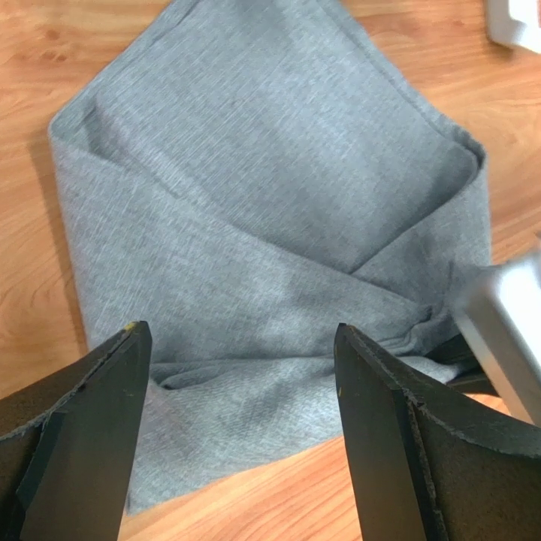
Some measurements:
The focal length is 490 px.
Input: right of the claw: the cloth at 272,186? Return a boolean.
Output: true
Input: The cloth at 272,186 — how far ahead of the fingertips along the approach axis? [centimeters]
Output: 11.7cm
